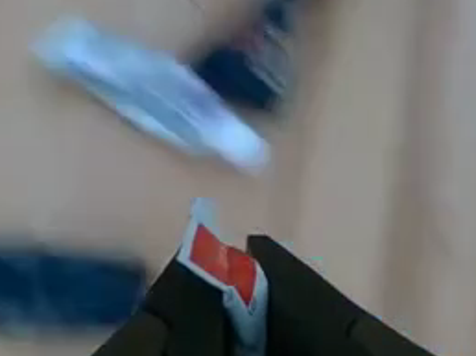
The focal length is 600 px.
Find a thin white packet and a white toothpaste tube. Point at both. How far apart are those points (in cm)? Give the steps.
Thin white packet: at (222, 264), depth ≈ 9.0 cm
White toothpaste tube: at (131, 74), depth ≈ 25.3 cm
Gap across the image ≈ 5.6 cm
Depth gap = 25.3 − 9.0 = 16.3 cm
Straight-line distance = √(gap across the image² + depth gap²) = √(5.6² + 16.3²) = 17.2 cm
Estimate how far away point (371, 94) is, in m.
0.281
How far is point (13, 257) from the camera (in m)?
0.246
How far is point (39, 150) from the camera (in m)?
0.262
